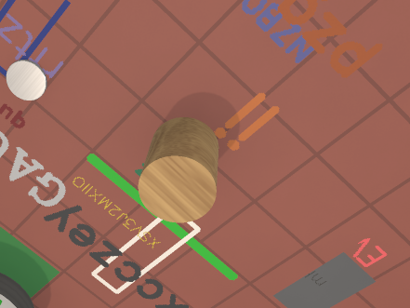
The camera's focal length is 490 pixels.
Tell me how far into the scene the spot at column 337, row 206 sits, measured from the camera. I need it in centimetres. Answer in JSON. -> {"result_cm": 26.0}
Find the distance between the cylinder near column 180, row 171 and the camera. I need it in centimetres. Answer in JSON. -> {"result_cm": 20.8}
Looking at this photo, what's the depth of the coin near column 26, row 80 in centimetres? Answer in JSON. -> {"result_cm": 23.3}
Which has more distance from the camera: the spot at column 105, row 306 or the spot at column 218, row 86? Answer in JSON. -> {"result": "spot at column 105, row 306"}
Range to the spot at column 113, row 213 in centimetres? Answer in JSON. -> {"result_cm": 26.9}
